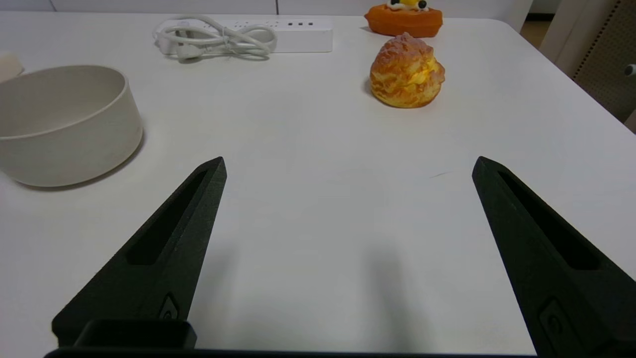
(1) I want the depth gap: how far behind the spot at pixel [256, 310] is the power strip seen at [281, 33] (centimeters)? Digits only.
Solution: 25.9
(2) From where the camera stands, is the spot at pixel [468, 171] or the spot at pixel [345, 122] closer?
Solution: spot at pixel [468, 171]
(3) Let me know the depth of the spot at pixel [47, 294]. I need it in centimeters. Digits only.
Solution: 18.3
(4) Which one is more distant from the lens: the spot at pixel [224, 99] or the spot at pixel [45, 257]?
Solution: spot at pixel [224, 99]
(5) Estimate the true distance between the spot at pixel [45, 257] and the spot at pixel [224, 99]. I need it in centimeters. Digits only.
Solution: 22.1
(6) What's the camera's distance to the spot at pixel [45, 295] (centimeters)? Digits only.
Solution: 18.3
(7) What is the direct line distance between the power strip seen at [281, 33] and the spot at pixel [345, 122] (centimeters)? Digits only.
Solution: 19.5
